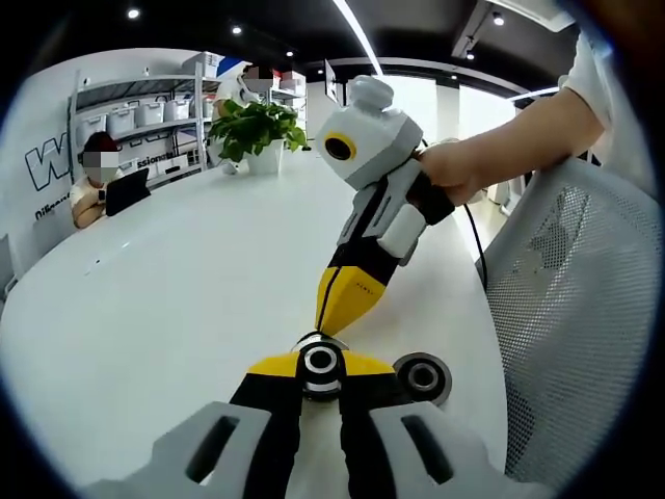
(1) Measure how much further back the spot at pixel (315, 87) is relative to the spot at pixel (333, 216).
Solution: 4.318 m
(2) If you stretched a string from the spot at pixel (333, 216) straight to the spot at pixel (283, 377), how long would it be?
Solution: 0.314 m
(3) Which of the spot at pixel (380, 291) or the spot at pixel (245, 327) is the shorter distance from the camera?
Solution: the spot at pixel (380, 291)
